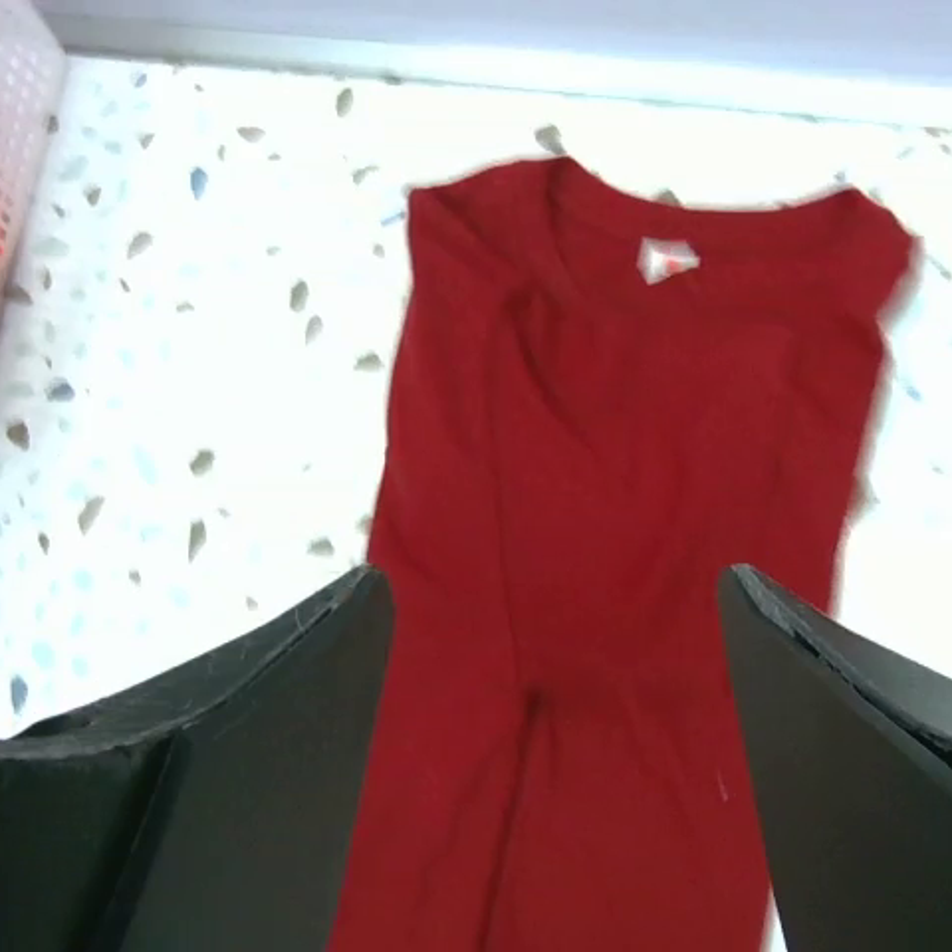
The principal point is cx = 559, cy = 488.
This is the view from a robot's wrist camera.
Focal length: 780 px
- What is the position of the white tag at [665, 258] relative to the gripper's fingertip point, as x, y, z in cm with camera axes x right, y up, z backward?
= (5.7, 13.7, -25.6)
